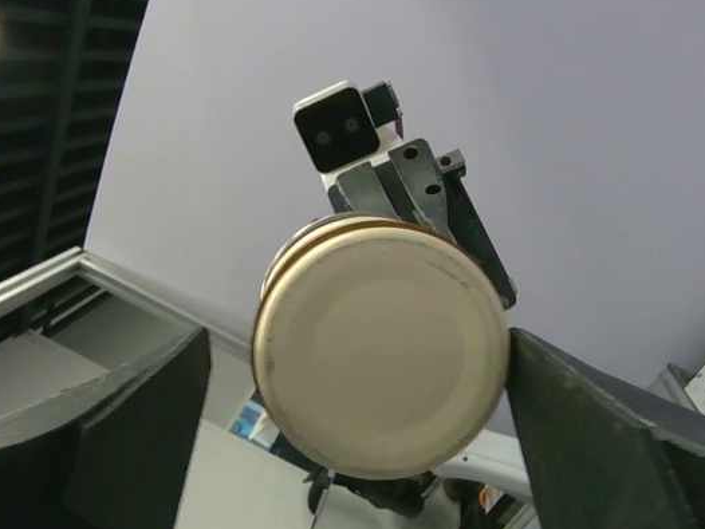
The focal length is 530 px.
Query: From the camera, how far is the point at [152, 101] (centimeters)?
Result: 77.3
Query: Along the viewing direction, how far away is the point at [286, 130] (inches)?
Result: 29.5
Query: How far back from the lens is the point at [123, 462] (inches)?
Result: 3.7
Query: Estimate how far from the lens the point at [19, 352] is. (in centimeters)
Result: 291.3
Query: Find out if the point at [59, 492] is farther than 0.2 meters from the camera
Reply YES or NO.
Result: NO
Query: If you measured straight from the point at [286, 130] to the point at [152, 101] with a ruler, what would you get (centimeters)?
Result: 20.5
